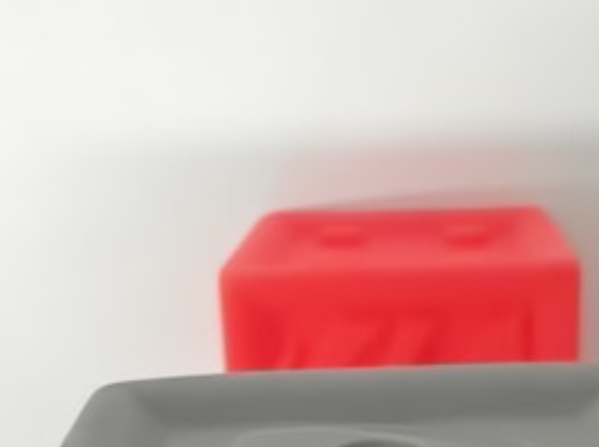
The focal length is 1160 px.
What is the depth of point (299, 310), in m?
0.171
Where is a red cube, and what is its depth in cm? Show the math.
Position in the image: (327, 289)
Edges: (221, 292), (579, 282)
Span in the image = √((579 − 221)² + (292 − 282)²) = 358 px
Actual span ≈ 5.2 cm
Distance = focal length × actual span / span in the image = 1160 × 5.2 / 358 = 16.8 cm
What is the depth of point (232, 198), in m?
0.217
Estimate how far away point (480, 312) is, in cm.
16.9
